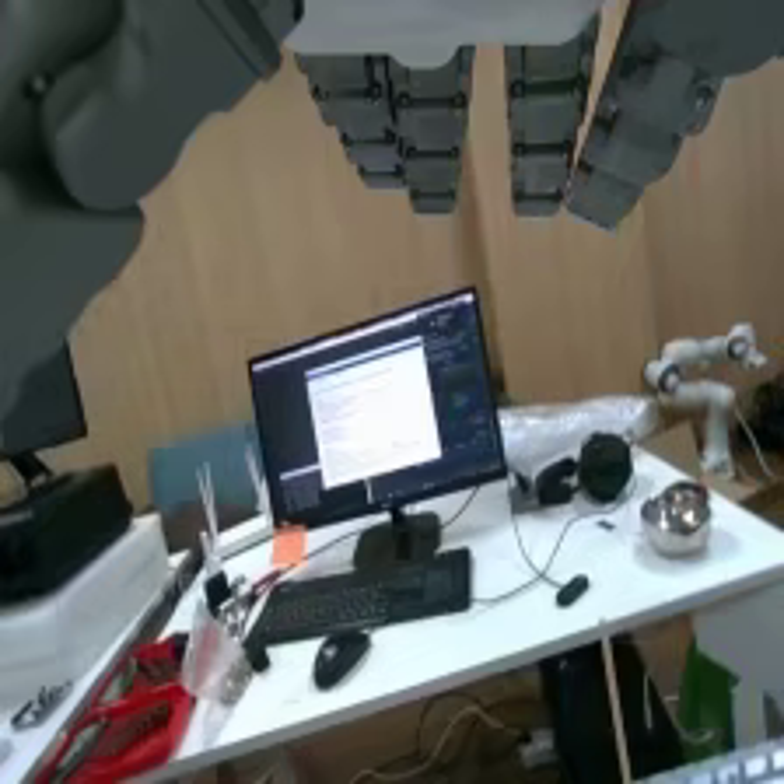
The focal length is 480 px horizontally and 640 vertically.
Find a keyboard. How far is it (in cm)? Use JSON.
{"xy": [442, 582], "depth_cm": 91.5}
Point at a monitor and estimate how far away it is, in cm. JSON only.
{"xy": [390, 411], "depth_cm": 108.9}
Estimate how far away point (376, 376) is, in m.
1.093
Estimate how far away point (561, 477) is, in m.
1.104
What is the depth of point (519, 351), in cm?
258.6
